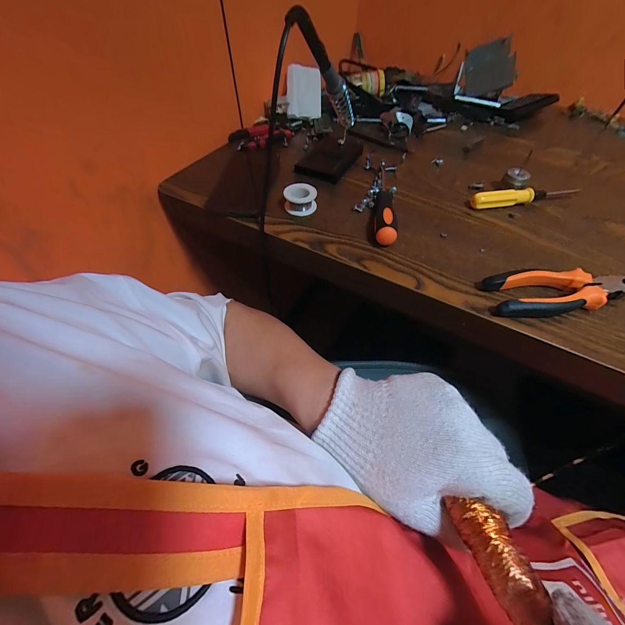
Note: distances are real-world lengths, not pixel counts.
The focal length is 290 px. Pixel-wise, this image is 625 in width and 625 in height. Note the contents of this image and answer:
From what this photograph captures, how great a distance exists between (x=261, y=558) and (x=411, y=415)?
0.386ft

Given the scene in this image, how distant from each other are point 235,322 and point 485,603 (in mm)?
298

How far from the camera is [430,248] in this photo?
340 mm

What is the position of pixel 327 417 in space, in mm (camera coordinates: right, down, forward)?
(11, 78, 212)

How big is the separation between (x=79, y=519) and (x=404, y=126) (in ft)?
1.966

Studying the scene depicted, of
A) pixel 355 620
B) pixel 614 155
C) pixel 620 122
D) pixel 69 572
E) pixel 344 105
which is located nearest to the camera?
pixel 69 572

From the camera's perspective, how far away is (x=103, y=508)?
0.357 feet

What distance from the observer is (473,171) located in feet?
1.456

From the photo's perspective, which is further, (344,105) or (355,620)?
(344,105)

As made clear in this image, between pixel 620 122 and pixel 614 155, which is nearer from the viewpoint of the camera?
pixel 614 155

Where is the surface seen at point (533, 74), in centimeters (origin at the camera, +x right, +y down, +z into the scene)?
(45.7, -49.3, 59.2)

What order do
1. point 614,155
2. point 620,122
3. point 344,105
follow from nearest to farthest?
point 344,105 < point 614,155 < point 620,122

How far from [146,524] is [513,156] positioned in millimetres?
645

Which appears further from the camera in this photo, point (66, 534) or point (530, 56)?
point (530, 56)

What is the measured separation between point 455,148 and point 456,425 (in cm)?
48.6

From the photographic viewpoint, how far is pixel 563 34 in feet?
1.762

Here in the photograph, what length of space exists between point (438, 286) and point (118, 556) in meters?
0.309

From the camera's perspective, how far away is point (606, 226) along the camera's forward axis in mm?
365

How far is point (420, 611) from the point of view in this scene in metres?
0.156

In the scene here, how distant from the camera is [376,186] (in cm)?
40.4

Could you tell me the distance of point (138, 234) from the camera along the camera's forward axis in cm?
46.3

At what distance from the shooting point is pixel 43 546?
3.82 inches

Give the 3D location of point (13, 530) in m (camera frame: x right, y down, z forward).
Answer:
(-0.101, 0.073, 0.096)
